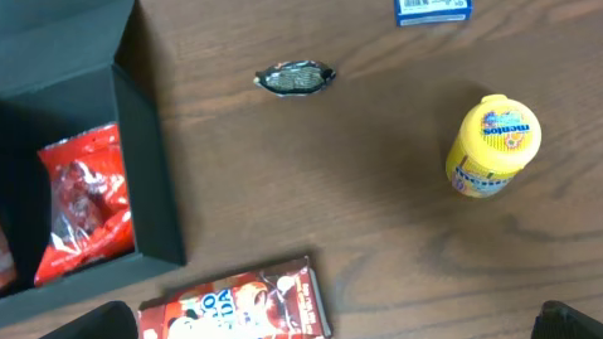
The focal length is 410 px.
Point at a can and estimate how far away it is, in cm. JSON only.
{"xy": [496, 144], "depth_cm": 29.2}
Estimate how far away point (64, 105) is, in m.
0.38
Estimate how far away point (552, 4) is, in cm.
43.5
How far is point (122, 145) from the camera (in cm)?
32.0
